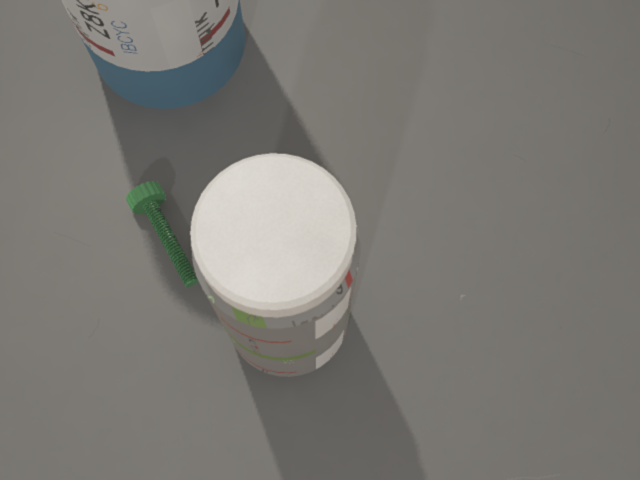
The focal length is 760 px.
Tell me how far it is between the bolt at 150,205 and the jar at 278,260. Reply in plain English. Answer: From the bolt at 150,205 to the jar at 278,260 it is 0.162 meters.
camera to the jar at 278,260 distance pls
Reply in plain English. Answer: From the look of it, the jar at 278,260 is 0.251 meters from the camera.
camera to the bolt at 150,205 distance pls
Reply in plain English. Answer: The camera sees the bolt at 150,205 at a depth of 0.393 meters.
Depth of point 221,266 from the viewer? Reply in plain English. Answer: The camera is separated from point 221,266 by 0.250 meters.
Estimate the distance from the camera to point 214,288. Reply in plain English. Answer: The camera sees point 214,288 at a depth of 0.253 meters.
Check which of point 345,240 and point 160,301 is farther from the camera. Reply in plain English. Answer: When point 345,240 and point 160,301 are compared by camera distance, the farther is point 160,301.
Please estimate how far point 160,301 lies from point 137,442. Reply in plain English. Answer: The real-world distance between point 160,301 and point 137,442 is approximately 0.071 meters.
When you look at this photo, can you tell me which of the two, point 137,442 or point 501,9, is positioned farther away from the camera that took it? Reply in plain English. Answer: Out of point 137,442 and point 501,9, the one further from the camera is point 501,9.
